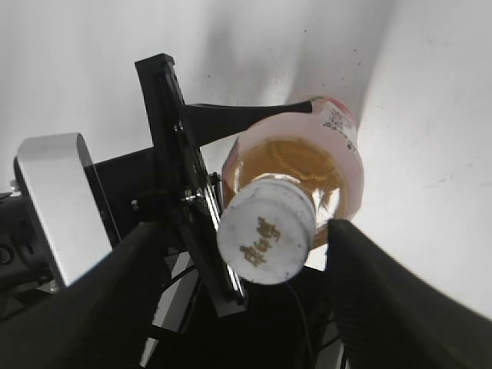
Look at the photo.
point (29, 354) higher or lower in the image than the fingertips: lower
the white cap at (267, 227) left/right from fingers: right 6 mm
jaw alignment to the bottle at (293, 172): right 18 mm, then up 17 mm
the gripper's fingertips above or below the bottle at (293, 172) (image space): below
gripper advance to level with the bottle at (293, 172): 22 mm
